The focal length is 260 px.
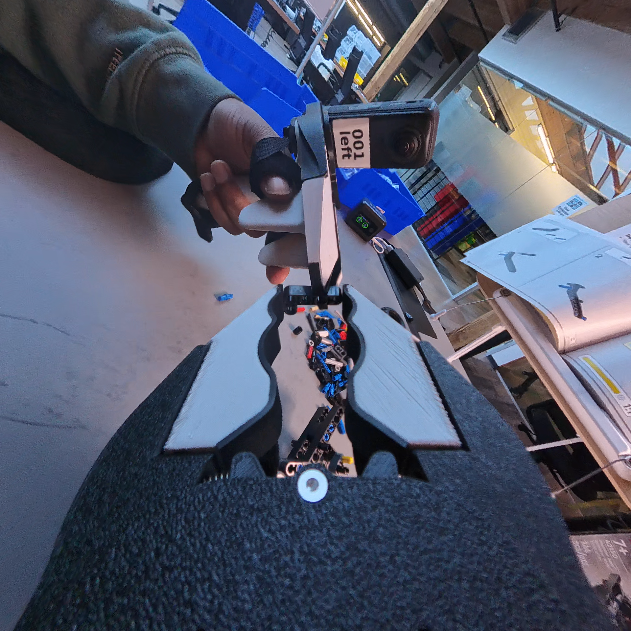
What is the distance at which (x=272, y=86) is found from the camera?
22.06 inches

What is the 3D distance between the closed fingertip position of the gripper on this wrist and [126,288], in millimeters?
146

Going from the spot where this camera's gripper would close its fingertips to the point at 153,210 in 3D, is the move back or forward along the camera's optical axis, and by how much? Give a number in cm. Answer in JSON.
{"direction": "forward", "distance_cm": 9.9}

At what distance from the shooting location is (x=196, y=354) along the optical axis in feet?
0.293

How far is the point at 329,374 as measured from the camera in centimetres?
28.5

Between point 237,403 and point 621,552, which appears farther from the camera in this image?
point 621,552

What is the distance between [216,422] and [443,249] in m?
5.427

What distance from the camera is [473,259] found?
1.233ft

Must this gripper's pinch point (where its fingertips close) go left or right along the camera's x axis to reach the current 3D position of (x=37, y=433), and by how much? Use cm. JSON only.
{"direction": "left", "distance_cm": 13.5}

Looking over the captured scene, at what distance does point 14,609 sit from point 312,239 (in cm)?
19.4

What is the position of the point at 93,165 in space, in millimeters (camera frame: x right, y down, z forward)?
(-188, -128, 225)

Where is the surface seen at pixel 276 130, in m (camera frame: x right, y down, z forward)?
(-0.062, -0.293, 0.419)

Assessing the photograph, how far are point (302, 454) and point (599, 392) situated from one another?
11.26 inches

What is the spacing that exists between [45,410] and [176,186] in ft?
0.811

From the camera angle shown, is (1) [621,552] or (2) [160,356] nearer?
(2) [160,356]

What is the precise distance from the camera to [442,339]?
596mm

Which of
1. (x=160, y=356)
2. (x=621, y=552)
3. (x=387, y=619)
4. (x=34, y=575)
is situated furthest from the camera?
(x=621, y=552)

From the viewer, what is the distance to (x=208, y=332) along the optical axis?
0.719 ft

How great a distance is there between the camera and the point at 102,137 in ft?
0.765

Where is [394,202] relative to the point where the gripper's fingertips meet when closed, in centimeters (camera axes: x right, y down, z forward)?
(20.3, -27.4, 52.4)

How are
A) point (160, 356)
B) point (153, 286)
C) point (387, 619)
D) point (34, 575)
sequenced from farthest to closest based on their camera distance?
point (153, 286) > point (160, 356) > point (34, 575) > point (387, 619)

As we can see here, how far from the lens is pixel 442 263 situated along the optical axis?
16.140 ft

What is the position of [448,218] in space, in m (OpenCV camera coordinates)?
(2.390, -1.746, 4.760)

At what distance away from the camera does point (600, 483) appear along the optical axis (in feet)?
5.123

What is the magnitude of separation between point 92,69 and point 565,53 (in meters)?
5.990

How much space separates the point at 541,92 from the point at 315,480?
231.25 inches

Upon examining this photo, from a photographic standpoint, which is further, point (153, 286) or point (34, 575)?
point (153, 286)
